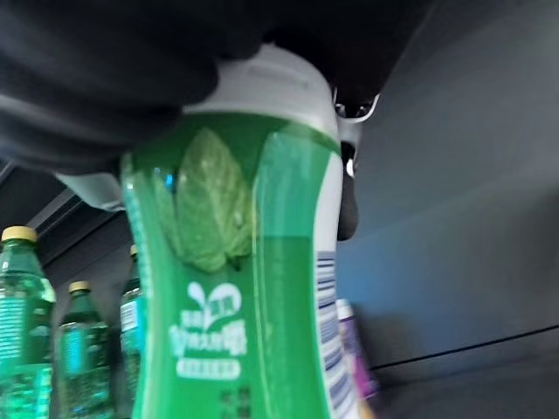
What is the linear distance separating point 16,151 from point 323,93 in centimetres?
6.7

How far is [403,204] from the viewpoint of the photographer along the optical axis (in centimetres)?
33.2

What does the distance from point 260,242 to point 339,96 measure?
0.054m

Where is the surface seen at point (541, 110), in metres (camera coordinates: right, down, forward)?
(0.284, -0.116, 0.280)

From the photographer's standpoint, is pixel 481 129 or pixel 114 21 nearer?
pixel 114 21

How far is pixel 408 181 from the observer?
1.100 ft

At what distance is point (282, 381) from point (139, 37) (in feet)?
0.209

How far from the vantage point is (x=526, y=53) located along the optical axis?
0.972 ft

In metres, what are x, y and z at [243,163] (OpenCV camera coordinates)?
(-0.005, -0.012, 0.054)

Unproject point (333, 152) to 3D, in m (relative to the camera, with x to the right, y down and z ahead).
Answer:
(0.015, -0.016, 0.062)

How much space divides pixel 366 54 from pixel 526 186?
319 millimetres

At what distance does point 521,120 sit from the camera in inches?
11.36

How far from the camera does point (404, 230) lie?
0.326 m

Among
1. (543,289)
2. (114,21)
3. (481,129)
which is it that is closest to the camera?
(114,21)

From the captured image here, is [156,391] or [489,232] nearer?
[156,391]

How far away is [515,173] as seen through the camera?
283 millimetres

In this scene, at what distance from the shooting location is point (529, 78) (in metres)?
0.291

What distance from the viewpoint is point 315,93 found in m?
0.060

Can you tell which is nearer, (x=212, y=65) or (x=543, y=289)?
(x=212, y=65)

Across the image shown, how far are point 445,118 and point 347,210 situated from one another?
32.2 centimetres

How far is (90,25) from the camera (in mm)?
41

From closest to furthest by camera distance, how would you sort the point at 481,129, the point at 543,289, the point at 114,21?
the point at 114,21 → the point at 543,289 → the point at 481,129

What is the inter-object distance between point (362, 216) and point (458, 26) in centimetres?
26.1
